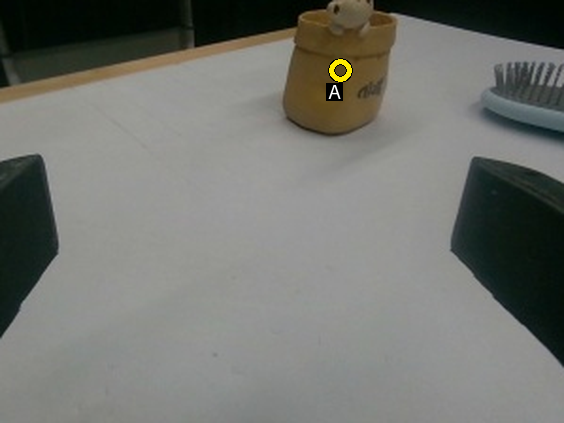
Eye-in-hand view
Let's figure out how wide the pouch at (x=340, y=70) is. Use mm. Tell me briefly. roughly 76 millimetres
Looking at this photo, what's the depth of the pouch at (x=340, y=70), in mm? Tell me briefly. 288 millimetres from the camera.
